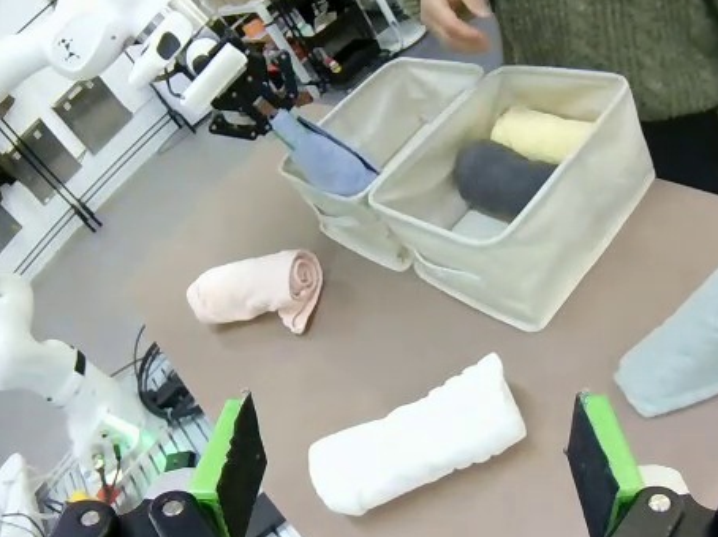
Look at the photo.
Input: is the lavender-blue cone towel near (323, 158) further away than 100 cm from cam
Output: No
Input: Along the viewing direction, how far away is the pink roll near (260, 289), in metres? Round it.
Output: I'd say 0.80 m.
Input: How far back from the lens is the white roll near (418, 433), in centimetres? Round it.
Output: Around 51 cm.
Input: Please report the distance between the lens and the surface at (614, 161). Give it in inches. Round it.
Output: Depth: 23 in.
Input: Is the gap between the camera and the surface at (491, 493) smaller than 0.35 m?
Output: No
